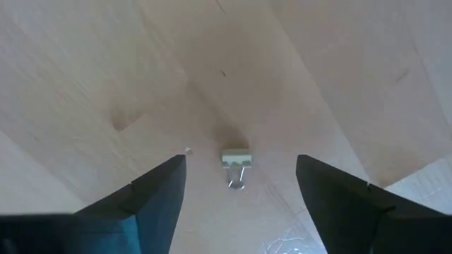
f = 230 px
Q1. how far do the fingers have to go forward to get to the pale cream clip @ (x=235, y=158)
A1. approximately 1.0 centimetres

